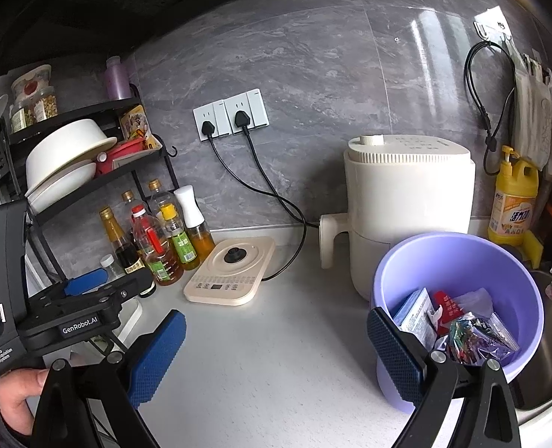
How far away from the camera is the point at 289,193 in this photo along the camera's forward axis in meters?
0.541

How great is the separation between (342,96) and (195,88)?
339 millimetres

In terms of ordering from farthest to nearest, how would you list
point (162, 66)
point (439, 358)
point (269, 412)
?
point (162, 66) > point (269, 412) > point (439, 358)

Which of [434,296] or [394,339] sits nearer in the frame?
[394,339]

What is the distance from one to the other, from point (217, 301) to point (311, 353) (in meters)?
0.212

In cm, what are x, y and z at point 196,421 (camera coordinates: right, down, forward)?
(-11.5, 27.7, 22.0)

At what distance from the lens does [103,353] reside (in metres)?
0.296

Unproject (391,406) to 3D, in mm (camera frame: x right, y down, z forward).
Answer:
(149, 226, 192)

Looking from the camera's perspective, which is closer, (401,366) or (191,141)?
(401,366)

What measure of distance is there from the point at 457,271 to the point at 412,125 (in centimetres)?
32.4

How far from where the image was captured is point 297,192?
1.760ft

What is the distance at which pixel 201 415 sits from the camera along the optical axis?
0.228m

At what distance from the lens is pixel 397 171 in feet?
0.783

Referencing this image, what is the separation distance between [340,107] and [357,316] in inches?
15.87

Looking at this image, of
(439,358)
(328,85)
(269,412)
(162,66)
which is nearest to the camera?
(439,358)

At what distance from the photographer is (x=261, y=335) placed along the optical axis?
355 mm

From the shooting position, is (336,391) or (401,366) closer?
(401,366)

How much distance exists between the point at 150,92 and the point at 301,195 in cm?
50.0

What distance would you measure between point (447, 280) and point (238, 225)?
515 millimetres

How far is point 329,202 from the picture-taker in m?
0.528

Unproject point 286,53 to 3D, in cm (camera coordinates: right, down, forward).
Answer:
(2.1, -36.2, 38.3)

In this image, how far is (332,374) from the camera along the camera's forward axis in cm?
26.3

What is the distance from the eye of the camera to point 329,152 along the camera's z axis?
1.548 ft
